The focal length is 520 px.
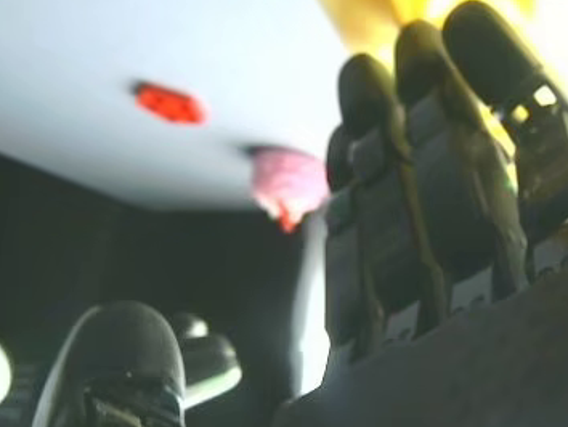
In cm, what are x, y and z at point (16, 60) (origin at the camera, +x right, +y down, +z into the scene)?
(-18.3, -10.6, 40.0)

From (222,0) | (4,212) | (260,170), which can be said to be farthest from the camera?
(4,212)

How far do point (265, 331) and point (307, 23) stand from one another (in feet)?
1.411

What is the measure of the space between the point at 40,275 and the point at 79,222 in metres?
0.082

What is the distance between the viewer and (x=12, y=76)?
0.429 m

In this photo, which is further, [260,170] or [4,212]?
[4,212]

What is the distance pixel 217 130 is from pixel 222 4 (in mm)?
175

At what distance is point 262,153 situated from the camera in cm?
46.3

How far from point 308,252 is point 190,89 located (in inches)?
11.38

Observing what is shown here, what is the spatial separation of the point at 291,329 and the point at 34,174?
0.396 m

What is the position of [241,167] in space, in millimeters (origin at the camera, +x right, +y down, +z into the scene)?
(-40, -44, 522)

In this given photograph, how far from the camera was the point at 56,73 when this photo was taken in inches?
15.90

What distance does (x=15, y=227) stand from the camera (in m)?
0.723

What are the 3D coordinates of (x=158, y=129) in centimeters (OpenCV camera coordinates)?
(-10.5, -7.1, 47.1)

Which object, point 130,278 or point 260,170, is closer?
point 260,170

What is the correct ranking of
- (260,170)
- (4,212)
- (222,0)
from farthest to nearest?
(4,212), (260,170), (222,0)

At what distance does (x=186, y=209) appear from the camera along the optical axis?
0.747 metres

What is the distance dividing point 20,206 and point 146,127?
338mm

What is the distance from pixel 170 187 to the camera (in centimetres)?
65.0

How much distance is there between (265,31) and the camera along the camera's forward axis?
0.290m

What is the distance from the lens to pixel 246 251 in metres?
0.680

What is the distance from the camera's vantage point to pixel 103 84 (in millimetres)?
405
